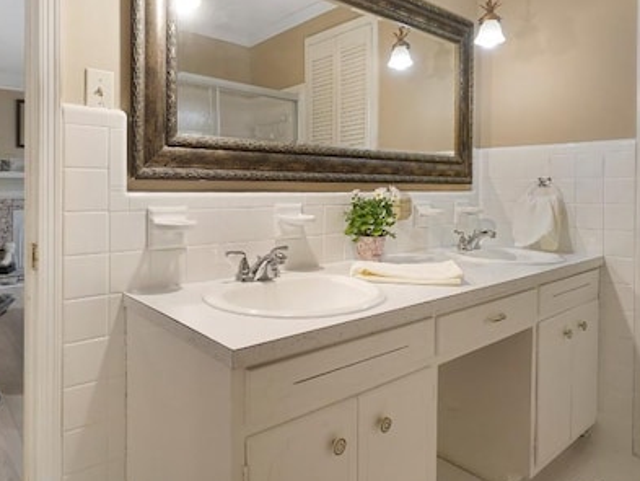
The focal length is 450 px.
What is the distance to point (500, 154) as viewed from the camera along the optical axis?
234 cm

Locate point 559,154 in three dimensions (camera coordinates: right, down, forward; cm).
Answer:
(111, -41, 215)

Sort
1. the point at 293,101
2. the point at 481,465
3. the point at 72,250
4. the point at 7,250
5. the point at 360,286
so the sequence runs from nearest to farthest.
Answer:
the point at 72,250, the point at 360,286, the point at 293,101, the point at 481,465, the point at 7,250

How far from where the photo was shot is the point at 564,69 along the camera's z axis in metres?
2.09

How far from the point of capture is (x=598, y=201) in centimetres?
206

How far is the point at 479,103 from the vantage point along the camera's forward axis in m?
2.38

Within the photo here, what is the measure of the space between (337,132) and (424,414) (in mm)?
1018

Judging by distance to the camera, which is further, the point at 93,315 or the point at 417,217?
the point at 417,217

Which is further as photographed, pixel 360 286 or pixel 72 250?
pixel 360 286

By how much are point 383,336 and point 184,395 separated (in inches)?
18.8

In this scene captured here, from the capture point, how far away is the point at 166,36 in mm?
1247

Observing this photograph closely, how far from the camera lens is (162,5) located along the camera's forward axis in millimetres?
1228

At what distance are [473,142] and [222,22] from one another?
1.49 meters

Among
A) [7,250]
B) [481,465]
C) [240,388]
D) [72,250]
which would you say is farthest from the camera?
[7,250]

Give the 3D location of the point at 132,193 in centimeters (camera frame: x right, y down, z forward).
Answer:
(-53, -14, 123)

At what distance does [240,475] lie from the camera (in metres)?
0.90

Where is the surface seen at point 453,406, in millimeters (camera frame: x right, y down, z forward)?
(537, 668, 1961)

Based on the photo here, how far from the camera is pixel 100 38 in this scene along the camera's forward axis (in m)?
1.14

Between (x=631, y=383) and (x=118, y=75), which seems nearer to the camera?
(x=118, y=75)

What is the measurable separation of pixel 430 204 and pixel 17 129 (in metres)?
5.33

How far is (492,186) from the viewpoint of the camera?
2395mm

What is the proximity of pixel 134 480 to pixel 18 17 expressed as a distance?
3790 millimetres

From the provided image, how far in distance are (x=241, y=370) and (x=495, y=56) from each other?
214 cm
